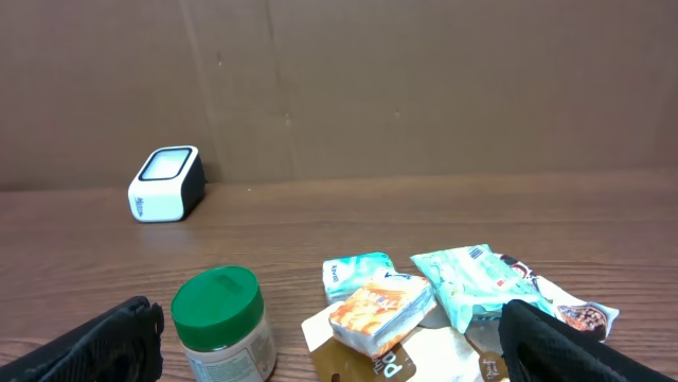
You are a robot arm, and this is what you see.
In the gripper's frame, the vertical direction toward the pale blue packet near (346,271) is down.
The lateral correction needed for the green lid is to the left.
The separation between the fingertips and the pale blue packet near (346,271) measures 26 cm.
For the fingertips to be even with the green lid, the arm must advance 12 cm.
